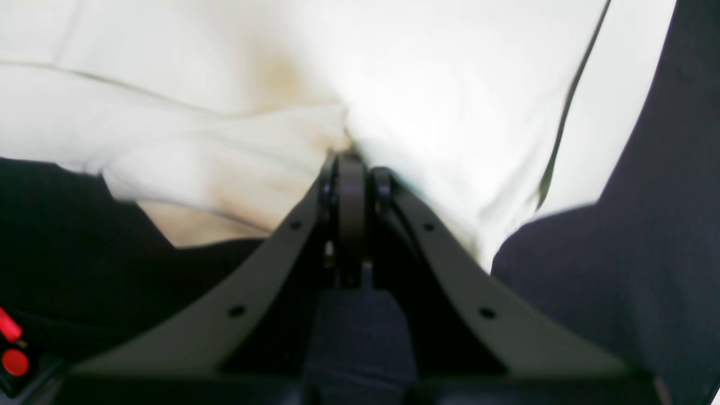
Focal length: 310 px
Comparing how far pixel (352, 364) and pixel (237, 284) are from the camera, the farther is pixel (352, 364).
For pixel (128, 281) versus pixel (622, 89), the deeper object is pixel (128, 281).
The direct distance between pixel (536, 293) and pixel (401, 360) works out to 104 mm.
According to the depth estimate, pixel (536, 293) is 203 mm from the camera.
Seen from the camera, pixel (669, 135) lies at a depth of 172 mm.
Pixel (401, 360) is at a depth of 224 mm.
